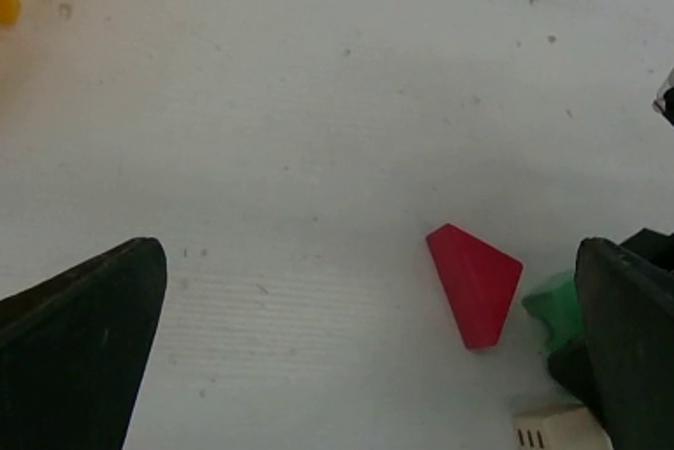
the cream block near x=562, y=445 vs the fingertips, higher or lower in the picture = lower
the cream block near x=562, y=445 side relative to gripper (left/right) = right
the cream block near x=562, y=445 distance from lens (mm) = 303
